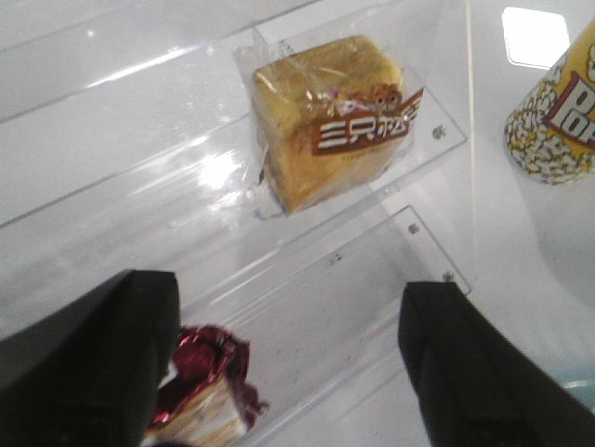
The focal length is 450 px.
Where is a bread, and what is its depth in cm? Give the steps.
Pixel: (327, 104)
Edge pixels: (261, 144), (401, 97)
Apparent span = √((401 - 261)² + (144 - 97)²) = 148 px
True span ≈ 7.1 cm
Distance from the camera = focal length · true span / apparent span = 450 · 7.1 / 148 = 21.6 cm
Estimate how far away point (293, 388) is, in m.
0.327
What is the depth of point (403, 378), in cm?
34.2
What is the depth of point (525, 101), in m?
0.413
